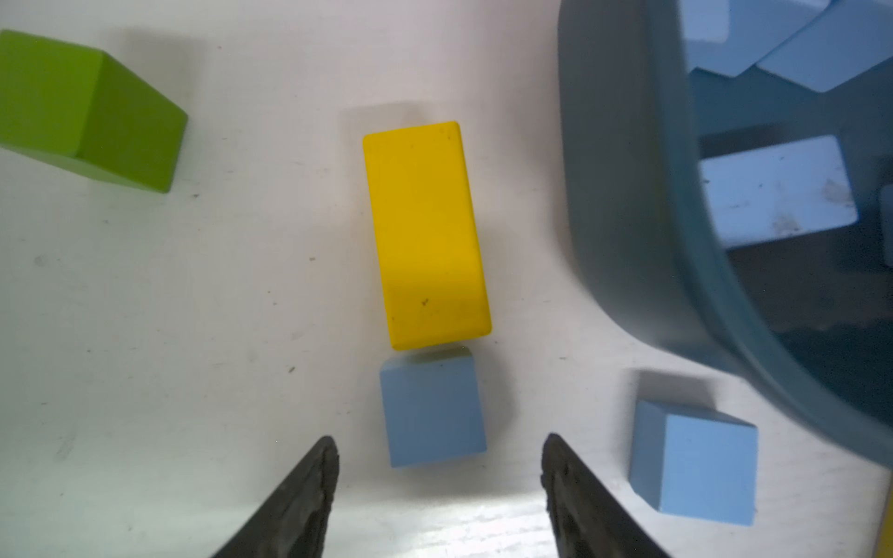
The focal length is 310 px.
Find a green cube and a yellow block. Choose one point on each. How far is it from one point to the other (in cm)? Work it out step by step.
Green cube: pixel (85, 117), depth ≈ 8.5 cm
Yellow block: pixel (423, 215), depth ≈ 8.6 cm
Difference in the image plane ≈ 9.5 cm
Depth difference = 8.6 − 8.5 = 0.1 cm
Distance = √(difference in the image plane² + depth difference²) = √(9.5² + 0.1²) = 9.5 cm
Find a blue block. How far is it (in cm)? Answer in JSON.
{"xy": [693, 469], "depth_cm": 9.7}
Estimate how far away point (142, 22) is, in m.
0.12
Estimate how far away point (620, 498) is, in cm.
10.9
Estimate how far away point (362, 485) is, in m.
0.11
